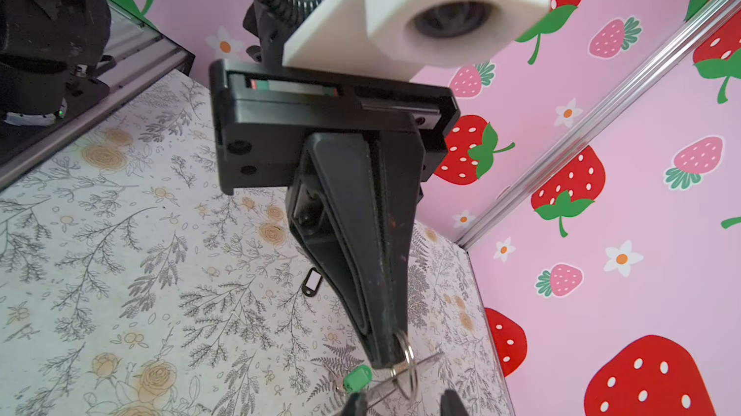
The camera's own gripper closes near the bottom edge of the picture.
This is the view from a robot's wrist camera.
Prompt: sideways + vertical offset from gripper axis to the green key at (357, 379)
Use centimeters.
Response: Go 5.4 centimeters to the left and 26.4 centimeters down.

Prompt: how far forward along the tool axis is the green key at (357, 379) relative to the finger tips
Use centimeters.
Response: Estimated 22.8 centimeters.

